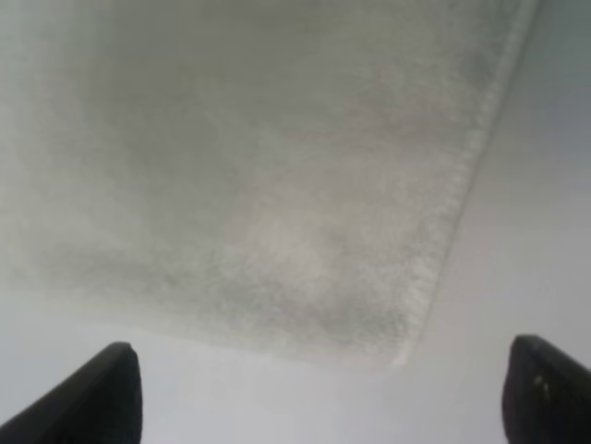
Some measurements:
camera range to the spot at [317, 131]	16 centimeters
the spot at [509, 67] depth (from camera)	15 centimeters
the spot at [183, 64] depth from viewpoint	15 centimeters
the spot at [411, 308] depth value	17 centimeters
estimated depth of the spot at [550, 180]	16 centimeters
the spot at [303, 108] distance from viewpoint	15 centimeters
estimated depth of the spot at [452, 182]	16 centimeters
